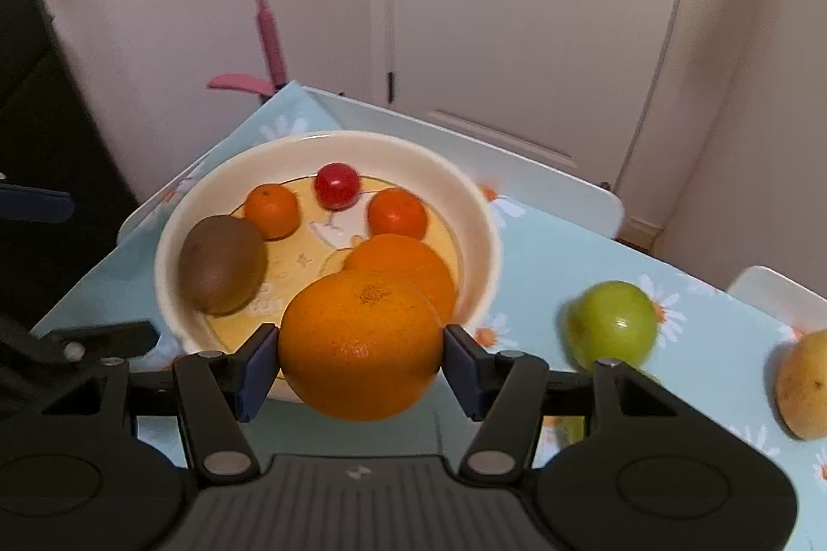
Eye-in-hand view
Q1. If the aim is to nudge the green apple so it ends up further from the big orange at (361,344), should the gripper contact the green apple on its right or left side from the camera's perspective?
A1. left

Q2. If the green apple and the red cherry tomato at (337,185) traded places in a tray, with the green apple moving to where the red cherry tomato at (337,185) is, which way in the image would the green apple move, right or left?
A2. left

Q3. If this picture were rotated 90 degrees clockwise, which of the green apple or the red cherry tomato at (337,185) would be further left?
A3. the green apple

Q4. Does the green apple fall short of being as far from the camera as the big orange at (361,344)?
A4. no

Q5. Cropping in from just one edge, from which edge, top or bottom, would the big orange at (361,344) survive longer than the red cherry tomato at (337,185)?
A5. top

